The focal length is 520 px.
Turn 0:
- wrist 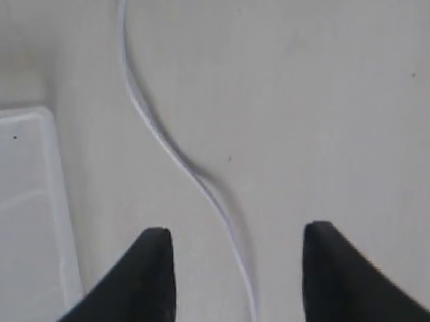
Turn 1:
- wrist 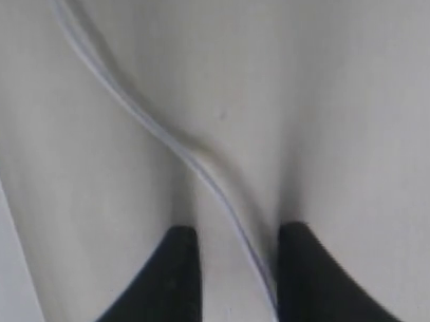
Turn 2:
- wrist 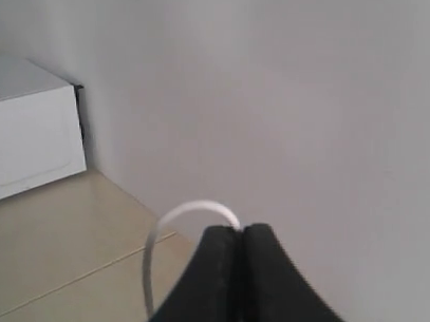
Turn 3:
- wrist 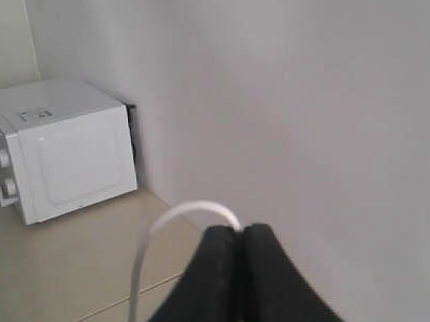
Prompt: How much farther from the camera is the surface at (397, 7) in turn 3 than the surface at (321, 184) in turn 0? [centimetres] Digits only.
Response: 35.8

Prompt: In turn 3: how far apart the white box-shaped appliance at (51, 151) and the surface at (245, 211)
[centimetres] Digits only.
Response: 54.9

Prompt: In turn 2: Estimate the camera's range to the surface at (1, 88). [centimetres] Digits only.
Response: 132.7

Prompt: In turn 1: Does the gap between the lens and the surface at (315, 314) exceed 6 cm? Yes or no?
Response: yes

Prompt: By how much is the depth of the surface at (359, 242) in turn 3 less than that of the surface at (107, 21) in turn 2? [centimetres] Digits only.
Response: 34.9

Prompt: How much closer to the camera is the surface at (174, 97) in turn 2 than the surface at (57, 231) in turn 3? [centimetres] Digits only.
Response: 34.4

